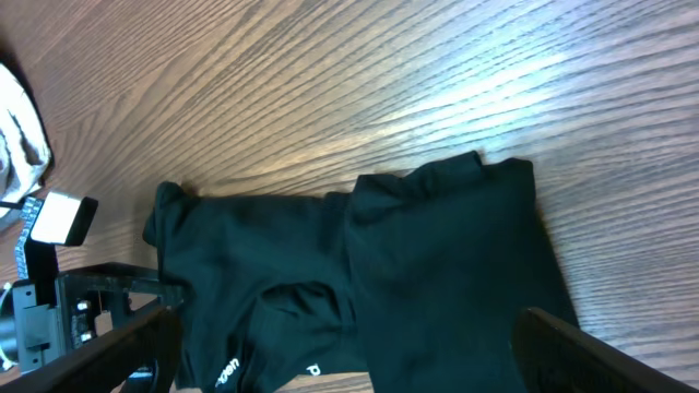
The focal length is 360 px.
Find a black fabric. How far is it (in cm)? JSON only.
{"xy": [377, 278], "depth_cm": 23.1}
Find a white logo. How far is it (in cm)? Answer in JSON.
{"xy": [234, 365], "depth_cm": 28.9}
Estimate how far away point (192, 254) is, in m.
0.30
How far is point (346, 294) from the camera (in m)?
0.25
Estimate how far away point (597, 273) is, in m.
0.20
